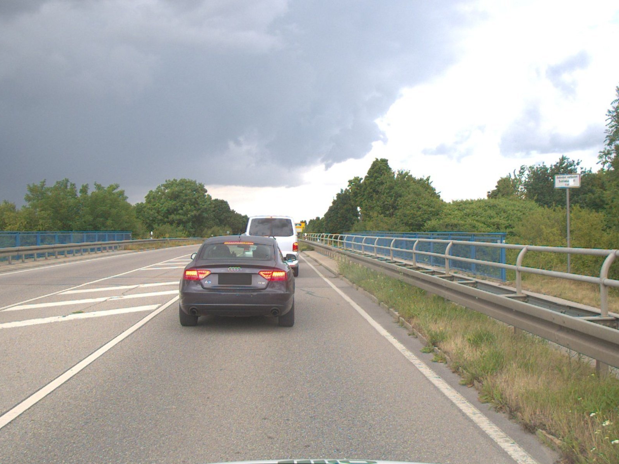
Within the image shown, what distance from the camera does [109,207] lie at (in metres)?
46.1

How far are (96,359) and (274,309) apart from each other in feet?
9.30

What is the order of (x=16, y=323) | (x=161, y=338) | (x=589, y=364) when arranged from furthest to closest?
(x=16, y=323) → (x=161, y=338) → (x=589, y=364)

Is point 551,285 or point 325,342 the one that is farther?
point 551,285

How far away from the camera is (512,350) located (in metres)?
6.70

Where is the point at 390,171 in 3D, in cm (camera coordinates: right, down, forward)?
(715, -515, 5552)

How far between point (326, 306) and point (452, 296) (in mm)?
3566

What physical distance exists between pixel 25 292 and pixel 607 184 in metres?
14.0

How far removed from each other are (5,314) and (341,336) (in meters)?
6.09

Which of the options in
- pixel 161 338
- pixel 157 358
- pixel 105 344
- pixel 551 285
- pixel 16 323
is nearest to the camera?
pixel 157 358

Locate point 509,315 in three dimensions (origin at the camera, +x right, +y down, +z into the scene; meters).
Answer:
(2.31, 0.92, 7.27)

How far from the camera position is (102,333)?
29.7 feet

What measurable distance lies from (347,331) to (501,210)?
141ft

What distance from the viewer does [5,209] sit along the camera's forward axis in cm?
4334

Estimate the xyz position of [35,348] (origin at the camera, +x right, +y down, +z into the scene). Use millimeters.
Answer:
(-3462, 1402, 7821)

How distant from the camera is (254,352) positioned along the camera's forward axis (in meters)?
7.79

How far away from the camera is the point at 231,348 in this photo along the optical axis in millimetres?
8029

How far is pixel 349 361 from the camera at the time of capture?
732 centimetres

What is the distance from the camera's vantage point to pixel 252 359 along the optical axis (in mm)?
7409

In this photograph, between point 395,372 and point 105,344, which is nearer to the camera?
point 395,372

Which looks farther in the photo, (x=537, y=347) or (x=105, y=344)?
(x=105, y=344)

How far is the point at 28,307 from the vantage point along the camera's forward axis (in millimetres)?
11834

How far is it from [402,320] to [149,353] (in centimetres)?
450
